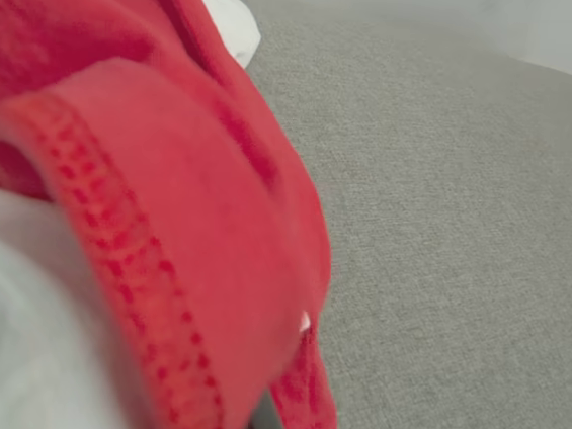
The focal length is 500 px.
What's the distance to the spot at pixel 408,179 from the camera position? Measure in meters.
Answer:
It's about 0.232 m away.
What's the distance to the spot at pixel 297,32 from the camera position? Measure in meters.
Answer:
It's about 0.268 m away.
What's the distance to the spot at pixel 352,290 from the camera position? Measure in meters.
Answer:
It's about 0.183 m away.
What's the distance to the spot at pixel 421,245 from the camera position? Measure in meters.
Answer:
It's about 0.213 m away.
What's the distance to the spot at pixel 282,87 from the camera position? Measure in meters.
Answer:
It's about 0.230 m away.
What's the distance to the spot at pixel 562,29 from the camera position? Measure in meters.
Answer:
It's about 0.739 m away.
